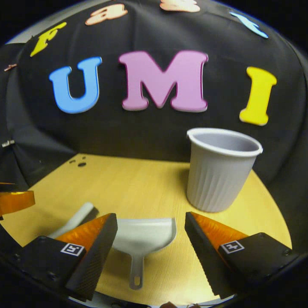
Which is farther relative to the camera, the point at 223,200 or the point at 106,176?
the point at 106,176

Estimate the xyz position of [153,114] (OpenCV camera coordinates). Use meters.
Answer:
(0.000, -0.167, 0.496)

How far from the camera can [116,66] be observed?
15.16 inches

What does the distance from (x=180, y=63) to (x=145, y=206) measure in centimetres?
54.0

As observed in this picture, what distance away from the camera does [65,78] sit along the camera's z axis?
411 millimetres

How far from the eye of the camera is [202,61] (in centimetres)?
33.0

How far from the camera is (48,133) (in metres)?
0.59

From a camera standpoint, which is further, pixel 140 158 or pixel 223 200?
pixel 140 158

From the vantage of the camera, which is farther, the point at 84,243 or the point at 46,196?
the point at 46,196

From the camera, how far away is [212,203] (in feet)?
1.09

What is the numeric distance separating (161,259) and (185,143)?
0.48 meters

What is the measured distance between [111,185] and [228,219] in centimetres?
43.4

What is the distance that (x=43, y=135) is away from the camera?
22.87 inches

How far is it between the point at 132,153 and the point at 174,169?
0.21 meters

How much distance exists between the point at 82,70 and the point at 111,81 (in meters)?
0.14

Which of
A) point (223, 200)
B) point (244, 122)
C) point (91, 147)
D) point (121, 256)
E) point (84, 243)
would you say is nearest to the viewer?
point (84, 243)

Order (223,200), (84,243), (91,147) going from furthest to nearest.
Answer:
(91,147), (223,200), (84,243)

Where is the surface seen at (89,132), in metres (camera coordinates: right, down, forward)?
(-0.298, -0.114, 0.584)

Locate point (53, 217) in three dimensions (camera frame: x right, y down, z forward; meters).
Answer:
(-0.334, 0.239, 0.315)

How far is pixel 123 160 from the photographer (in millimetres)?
672

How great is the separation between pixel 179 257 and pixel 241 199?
1.028 feet

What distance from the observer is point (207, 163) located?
29.1cm

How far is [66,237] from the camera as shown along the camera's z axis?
0.08 metres
